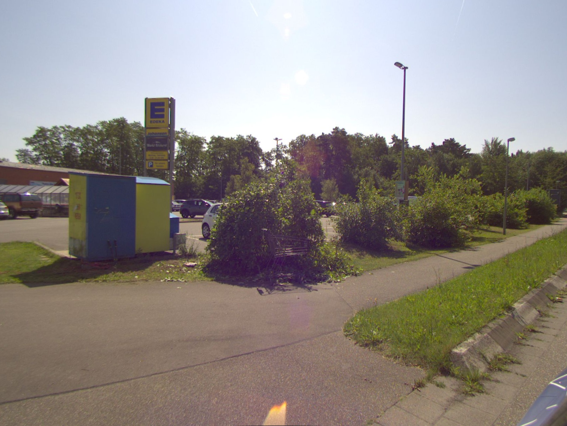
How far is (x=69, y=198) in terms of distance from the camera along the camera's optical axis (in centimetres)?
907

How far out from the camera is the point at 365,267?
9820 mm

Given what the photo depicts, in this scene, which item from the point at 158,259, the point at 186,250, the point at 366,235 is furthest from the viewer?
the point at 366,235

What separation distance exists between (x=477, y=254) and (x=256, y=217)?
28.3 feet

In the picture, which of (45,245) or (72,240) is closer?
(72,240)

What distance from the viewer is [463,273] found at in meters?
8.79

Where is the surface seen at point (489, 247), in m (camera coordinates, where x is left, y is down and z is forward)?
(-8.74, 1.41, 15.05)

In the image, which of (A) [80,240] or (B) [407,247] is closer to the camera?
(A) [80,240]

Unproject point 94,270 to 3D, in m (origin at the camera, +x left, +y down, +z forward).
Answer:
(4.20, 1.22, 7.76)

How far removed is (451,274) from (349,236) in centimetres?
675

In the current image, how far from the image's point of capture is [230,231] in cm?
868

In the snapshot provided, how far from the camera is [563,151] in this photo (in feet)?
262

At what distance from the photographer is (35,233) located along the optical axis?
1446cm

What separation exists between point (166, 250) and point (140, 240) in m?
1.15

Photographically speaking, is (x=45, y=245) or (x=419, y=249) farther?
(x=419, y=249)

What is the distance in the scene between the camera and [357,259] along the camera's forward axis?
11.6 m

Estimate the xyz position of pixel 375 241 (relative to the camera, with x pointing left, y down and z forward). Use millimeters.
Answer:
(-3567, 1061, 13689)

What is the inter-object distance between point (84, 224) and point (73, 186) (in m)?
1.21

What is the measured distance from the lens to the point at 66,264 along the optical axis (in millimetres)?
8224

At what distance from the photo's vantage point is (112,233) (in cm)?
863

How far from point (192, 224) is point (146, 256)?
41.1 ft

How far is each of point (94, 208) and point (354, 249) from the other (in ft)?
29.1

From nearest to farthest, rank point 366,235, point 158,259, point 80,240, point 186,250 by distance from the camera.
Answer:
point 80,240, point 158,259, point 186,250, point 366,235
